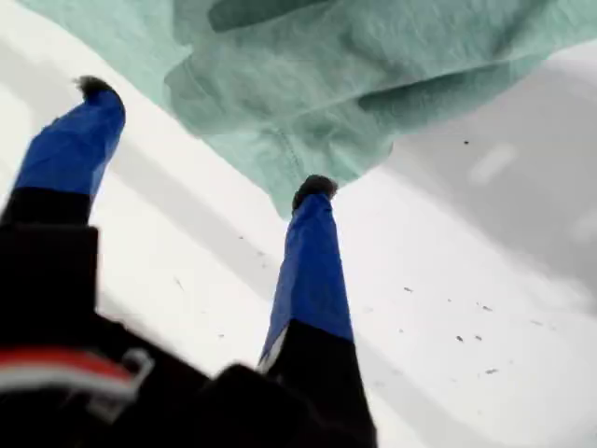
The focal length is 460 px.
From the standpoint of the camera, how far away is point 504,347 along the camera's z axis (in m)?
0.223

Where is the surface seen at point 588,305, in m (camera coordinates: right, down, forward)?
(0.121, 0.034, 0.191)

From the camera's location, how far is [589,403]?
227mm

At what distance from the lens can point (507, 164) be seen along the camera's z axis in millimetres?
160

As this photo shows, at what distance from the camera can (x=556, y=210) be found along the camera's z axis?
167 mm

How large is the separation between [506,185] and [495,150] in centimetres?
1.5

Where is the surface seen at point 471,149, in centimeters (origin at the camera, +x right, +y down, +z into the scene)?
(6.2, -2.6, 16.1)

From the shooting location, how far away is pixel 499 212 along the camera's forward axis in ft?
0.573

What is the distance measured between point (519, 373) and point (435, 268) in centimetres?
7.8

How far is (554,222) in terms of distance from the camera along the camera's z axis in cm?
17.0

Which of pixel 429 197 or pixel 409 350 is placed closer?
pixel 429 197

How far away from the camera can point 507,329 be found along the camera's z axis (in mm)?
215

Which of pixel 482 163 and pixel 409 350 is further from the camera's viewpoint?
pixel 409 350

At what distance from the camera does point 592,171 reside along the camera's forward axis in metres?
0.152

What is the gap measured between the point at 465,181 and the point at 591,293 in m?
0.073

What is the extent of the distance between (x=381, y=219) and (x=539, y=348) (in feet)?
0.324
